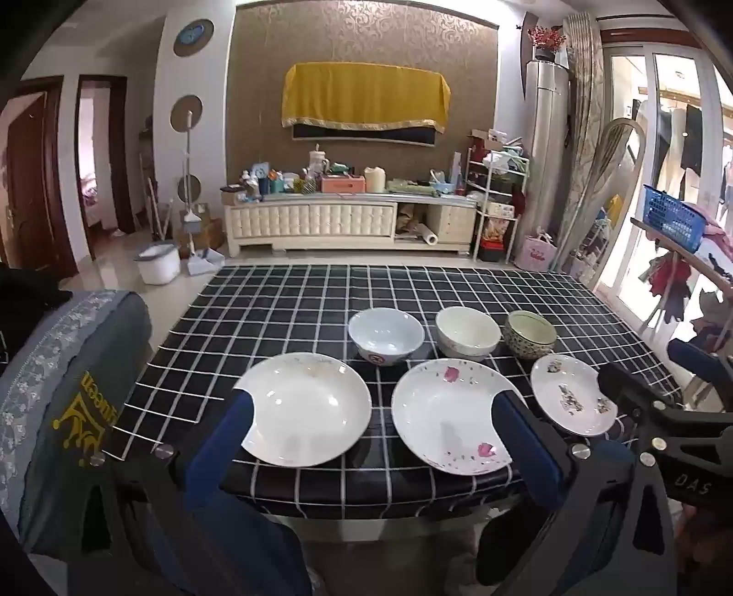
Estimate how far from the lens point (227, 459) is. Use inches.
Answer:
3 inches
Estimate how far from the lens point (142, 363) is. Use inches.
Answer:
22 inches
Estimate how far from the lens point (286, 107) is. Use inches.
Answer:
57 inches
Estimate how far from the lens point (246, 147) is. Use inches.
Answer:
65 inches
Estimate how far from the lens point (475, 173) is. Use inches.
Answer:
70 inches
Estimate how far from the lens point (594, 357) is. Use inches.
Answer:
17 inches
